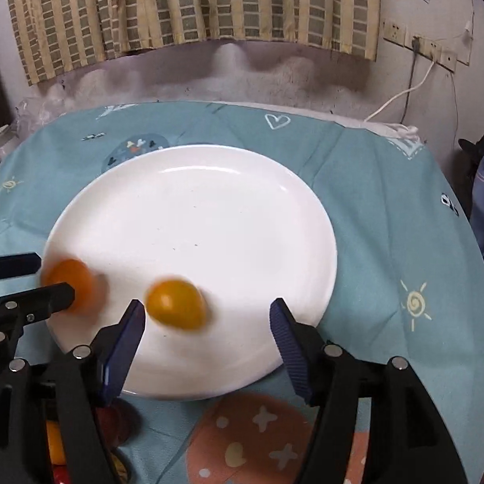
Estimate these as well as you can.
(1) Reading the image from right to left, which do you come to first, the orange near (69, 271) or the yellow fruit near (175, 303)? Format: JSON
Solution: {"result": "the yellow fruit"}
(2) To bring the orange near (69, 271) into the middle of the view after focusing on the yellow fruit near (175, 303), should I tell the operator to pan left or right? Format: JSON
Solution: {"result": "left"}
